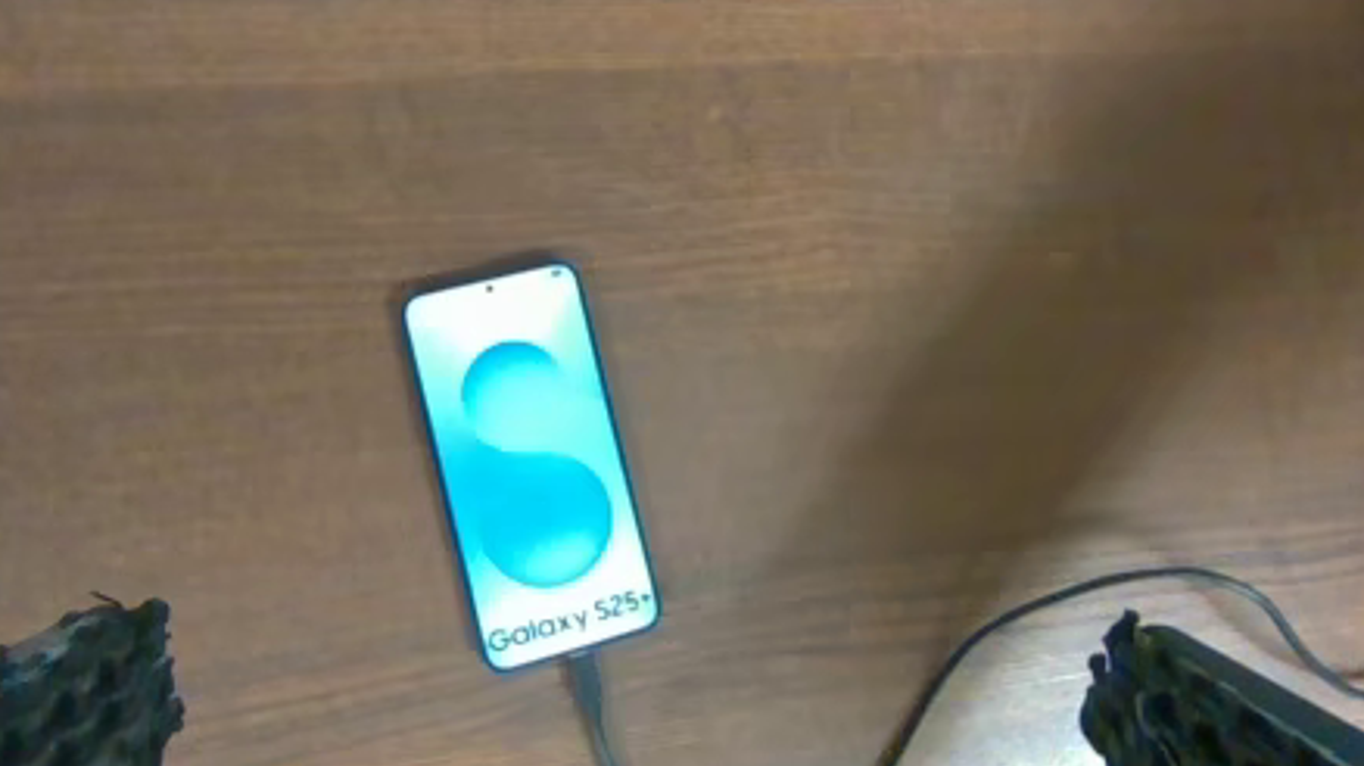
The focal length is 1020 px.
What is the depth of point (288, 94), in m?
0.421
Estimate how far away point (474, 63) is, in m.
0.439
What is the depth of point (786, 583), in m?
0.443
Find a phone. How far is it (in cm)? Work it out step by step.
Pixel: (502, 334)
Endpoints: (484, 278), (576, 650)
Span in the image = sqrt((576 - 484)**2 + (650 - 278)**2) = 383 px
Actual span ~ 15.8 cm
Distance = focal length * actual span / span in the image = 1020 * 15.8 / 383 = 42.1 cm
